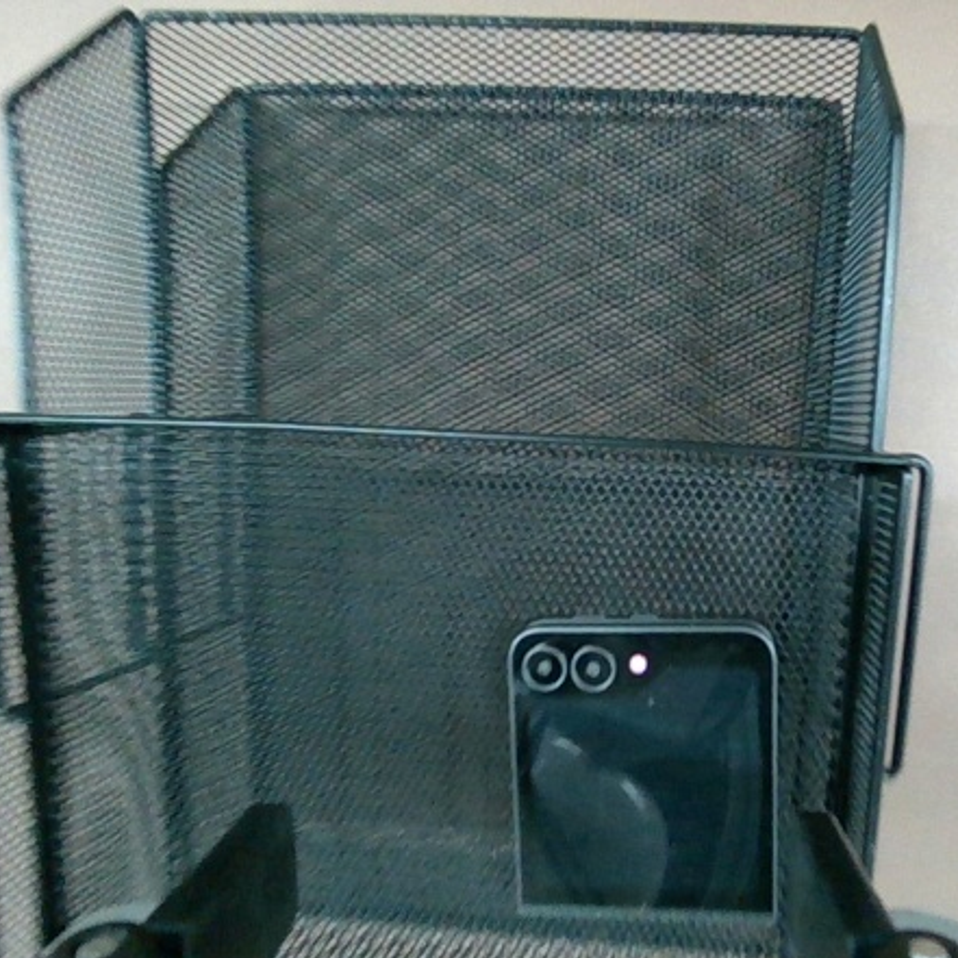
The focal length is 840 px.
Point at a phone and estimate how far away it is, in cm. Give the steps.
Location: (646, 717)
Edges: (643, 620), (643, 909)
Apparent span = 909 - 620 = 289 px
Physical span ≈ 8.1 cm
Depth = focal length * physical span / apparent span = 840 * 8.1 / 289 = 23.5 cm
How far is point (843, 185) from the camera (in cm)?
33.2
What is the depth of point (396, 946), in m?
0.309
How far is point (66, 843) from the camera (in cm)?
26.1
